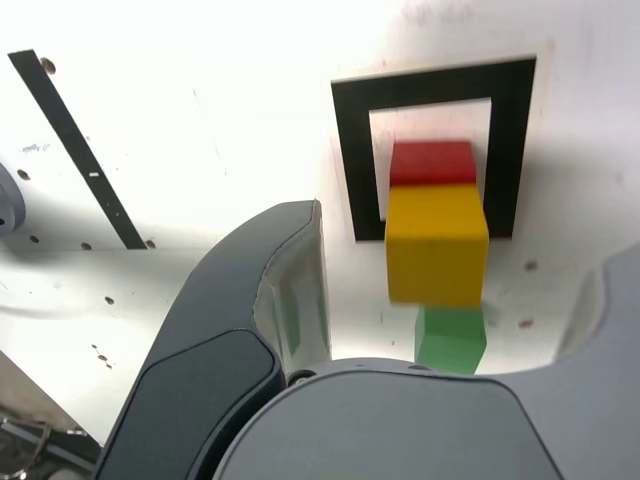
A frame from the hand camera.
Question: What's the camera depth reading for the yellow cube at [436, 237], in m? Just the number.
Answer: 0.158

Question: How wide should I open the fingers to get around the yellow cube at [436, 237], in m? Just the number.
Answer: 0.040

